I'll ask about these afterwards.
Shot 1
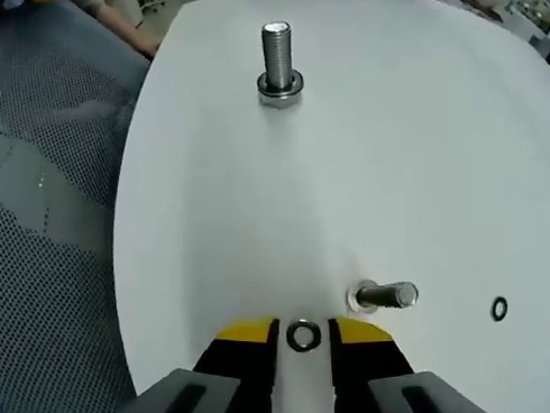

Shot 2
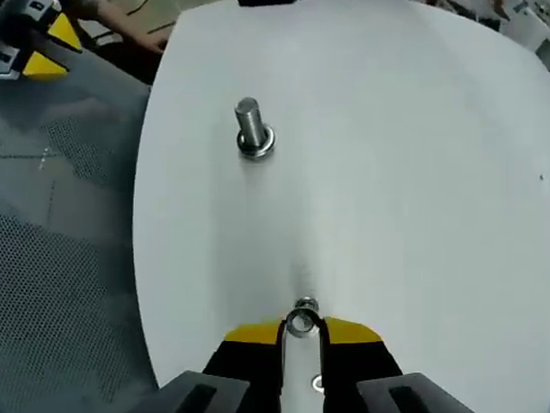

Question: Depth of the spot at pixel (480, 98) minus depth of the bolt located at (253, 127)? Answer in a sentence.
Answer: Depth difference is 52 mm.

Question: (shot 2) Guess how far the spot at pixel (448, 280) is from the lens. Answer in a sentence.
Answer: The camera is 187 mm from the spot at pixel (448, 280).

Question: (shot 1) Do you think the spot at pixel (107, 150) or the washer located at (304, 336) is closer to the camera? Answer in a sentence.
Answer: That would be the washer located at (304, 336).

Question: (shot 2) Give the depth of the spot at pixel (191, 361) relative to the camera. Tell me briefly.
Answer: Looks like 186 mm.

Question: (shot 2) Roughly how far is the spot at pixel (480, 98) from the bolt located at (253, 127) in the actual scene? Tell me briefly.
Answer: Close to 375 mm.

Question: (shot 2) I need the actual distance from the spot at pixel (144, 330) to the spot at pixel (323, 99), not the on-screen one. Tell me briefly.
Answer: roughly 325 mm

